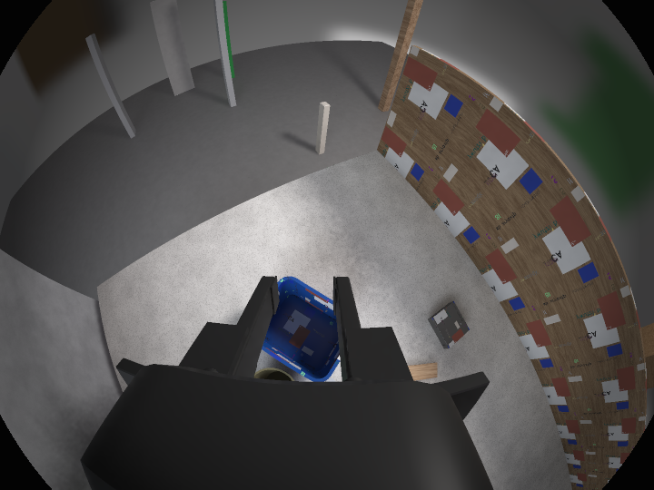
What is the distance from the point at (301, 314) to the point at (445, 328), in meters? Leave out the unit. 0.310
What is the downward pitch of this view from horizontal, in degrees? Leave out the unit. 64
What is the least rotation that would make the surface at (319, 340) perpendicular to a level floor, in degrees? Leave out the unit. 90
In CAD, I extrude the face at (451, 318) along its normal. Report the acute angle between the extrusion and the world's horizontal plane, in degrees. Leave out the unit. 90
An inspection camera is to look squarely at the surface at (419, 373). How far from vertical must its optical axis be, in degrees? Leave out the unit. 0
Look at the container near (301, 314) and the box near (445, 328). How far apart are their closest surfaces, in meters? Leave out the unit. 0.183
